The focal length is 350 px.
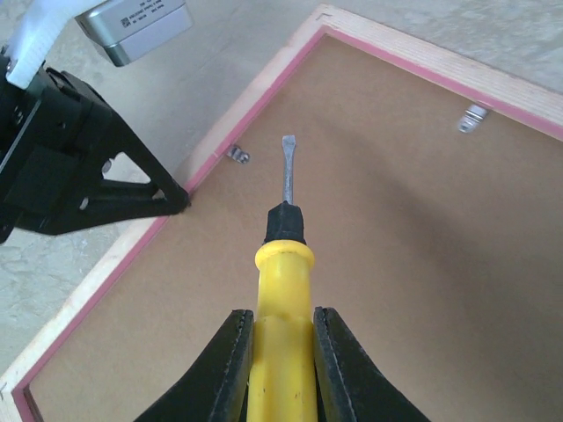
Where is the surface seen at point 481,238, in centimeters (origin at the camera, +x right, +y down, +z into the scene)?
(9.4, 1.4, 16.1)

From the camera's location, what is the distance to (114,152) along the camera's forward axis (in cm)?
16.0

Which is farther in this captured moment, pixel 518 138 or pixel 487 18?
pixel 487 18

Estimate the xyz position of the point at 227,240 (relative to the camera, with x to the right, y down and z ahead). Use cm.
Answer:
(-3.2, 1.9, 20.6)

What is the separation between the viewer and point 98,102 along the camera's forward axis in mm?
144

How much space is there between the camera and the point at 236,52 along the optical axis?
0.266 metres

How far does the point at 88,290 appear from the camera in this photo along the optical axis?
0.230m

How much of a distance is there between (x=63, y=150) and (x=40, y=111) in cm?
1.9

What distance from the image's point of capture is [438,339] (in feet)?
0.506

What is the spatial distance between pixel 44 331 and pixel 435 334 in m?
0.255

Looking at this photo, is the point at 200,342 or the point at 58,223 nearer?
the point at 58,223

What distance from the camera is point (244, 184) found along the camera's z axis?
0.214 meters

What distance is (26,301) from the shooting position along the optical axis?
260 mm

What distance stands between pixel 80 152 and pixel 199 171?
9.1 centimetres

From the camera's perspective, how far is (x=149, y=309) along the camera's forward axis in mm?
210

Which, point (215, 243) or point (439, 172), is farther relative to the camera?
point (215, 243)

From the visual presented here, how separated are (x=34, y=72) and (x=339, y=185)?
147 millimetres
